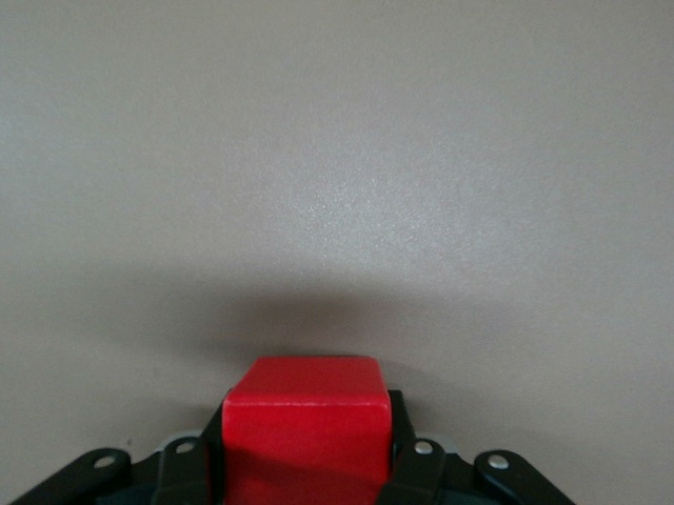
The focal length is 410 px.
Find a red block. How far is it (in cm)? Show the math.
Pixel: (308, 420)
Endpoints: (222, 430), (391, 430)
Apparent span = 391 − 222 = 169 px
Real span ≈ 5.0 cm
Distance = focal length × real span ÷ apparent span = 410 × 5.0 ÷ 169 = 12.1 cm
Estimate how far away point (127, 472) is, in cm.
10.7
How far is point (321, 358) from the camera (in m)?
0.164
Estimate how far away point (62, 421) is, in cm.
17.1
